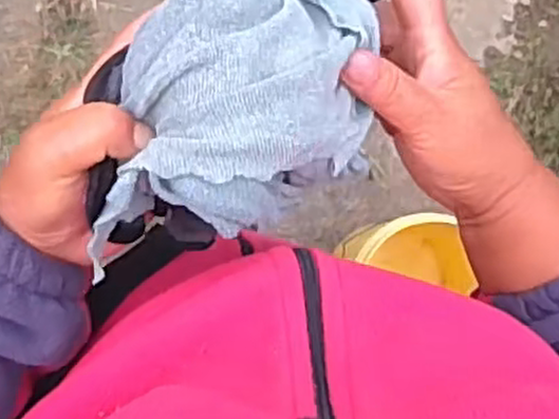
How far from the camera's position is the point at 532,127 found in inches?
58.69

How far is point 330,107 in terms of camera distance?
1.197ft

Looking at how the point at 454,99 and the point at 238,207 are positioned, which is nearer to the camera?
the point at 238,207

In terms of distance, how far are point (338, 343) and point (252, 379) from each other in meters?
0.04

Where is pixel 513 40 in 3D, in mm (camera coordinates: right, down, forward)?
(432, -311, 1500)

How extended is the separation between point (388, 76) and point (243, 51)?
8.6 centimetres

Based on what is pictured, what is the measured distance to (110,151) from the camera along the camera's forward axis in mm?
339

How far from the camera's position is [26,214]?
0.35 metres

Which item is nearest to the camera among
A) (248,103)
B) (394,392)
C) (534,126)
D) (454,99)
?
(394,392)

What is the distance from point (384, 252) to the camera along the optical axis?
46.47 inches

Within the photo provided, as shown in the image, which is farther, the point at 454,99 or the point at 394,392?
the point at 454,99

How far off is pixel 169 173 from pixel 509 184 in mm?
181

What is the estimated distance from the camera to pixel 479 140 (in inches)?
15.63

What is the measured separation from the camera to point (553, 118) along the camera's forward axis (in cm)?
149.6

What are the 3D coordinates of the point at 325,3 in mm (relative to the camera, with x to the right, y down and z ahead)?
(21, -95, 373)

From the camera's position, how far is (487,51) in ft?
4.87

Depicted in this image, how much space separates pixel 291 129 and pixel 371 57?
0.07 meters

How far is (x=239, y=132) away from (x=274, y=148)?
17 millimetres

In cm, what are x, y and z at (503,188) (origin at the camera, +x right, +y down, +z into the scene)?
(11.4, -1.0, 40.8)

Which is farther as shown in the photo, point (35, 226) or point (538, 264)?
point (538, 264)

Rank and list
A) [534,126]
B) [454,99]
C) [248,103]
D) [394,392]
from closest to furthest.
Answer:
[394,392] < [248,103] < [454,99] < [534,126]

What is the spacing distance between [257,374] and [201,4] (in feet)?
0.51

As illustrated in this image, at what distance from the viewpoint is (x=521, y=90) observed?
1.49m
